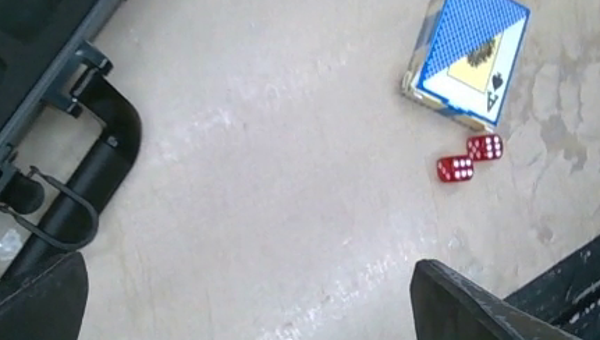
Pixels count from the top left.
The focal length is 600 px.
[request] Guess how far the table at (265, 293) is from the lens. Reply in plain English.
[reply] It's 36.8 cm away.
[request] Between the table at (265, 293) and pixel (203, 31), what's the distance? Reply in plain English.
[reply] Looks like 16.4 cm.
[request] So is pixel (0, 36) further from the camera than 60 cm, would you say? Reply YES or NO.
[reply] NO.
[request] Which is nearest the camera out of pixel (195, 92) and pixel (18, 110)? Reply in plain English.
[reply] That's pixel (18, 110).
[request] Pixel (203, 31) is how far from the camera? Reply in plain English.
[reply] I'd estimate 36.3 cm.
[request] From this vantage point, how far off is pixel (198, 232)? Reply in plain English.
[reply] 35.5 cm from the camera.
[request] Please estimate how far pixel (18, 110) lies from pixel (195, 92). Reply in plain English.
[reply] Roughly 11.0 cm in a straight line.
